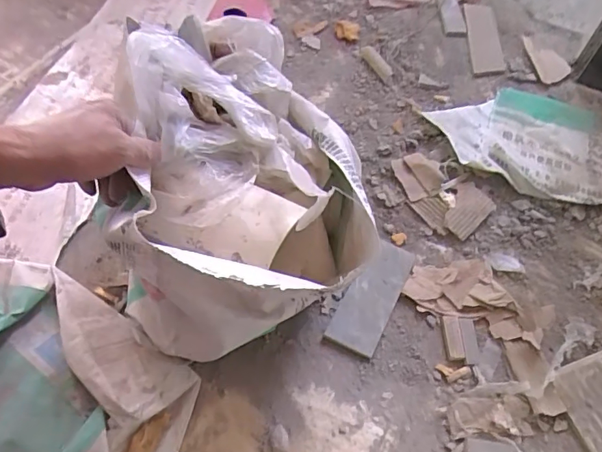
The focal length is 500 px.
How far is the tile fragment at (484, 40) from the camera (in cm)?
93.6
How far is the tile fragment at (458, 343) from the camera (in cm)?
64.1
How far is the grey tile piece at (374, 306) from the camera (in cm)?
67.0
